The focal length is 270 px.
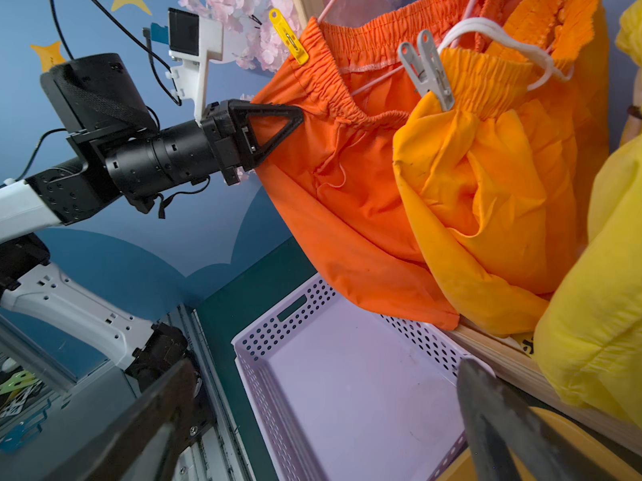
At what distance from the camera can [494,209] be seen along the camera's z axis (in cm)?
22.3

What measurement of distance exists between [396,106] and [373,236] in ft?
0.482

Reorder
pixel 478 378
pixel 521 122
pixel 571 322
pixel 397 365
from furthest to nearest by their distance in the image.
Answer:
pixel 397 365 > pixel 521 122 > pixel 571 322 > pixel 478 378

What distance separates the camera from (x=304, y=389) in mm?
478

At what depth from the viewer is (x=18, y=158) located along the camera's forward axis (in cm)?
54.7

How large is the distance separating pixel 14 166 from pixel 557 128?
0.906m

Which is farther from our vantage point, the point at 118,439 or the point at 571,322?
the point at 571,322

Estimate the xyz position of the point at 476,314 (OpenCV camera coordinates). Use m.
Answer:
(0.151, 0.066, 0.265)

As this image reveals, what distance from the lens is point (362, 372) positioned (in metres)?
0.465

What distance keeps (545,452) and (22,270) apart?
0.577 m

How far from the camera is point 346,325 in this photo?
21.67 inches

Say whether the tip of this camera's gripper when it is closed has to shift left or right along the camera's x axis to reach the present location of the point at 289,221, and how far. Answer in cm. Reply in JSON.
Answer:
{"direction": "left", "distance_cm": 3.8}

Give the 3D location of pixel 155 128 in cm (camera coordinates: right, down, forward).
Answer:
(-17.5, -11.0, 27.7)

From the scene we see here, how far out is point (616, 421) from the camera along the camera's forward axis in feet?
0.970

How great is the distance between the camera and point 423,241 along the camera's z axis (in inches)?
9.28

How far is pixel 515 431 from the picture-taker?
0.239 ft

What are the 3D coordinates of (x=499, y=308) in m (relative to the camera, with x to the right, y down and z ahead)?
(0.166, 0.058, 0.253)

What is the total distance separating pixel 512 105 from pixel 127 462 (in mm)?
298

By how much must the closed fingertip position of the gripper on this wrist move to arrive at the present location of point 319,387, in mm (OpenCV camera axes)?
(-2, 186, 374)

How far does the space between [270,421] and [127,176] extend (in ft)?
1.179

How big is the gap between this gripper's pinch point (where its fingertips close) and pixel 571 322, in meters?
0.190

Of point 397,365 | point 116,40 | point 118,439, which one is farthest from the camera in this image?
point 116,40

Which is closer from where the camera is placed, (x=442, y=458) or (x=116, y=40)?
(x=442, y=458)

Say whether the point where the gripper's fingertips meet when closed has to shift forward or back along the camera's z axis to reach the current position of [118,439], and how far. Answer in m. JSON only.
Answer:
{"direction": "back", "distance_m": 0.030}

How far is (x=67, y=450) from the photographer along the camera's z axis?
1.825 ft

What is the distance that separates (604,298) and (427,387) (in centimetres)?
30.9

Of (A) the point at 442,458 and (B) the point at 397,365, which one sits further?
(B) the point at 397,365
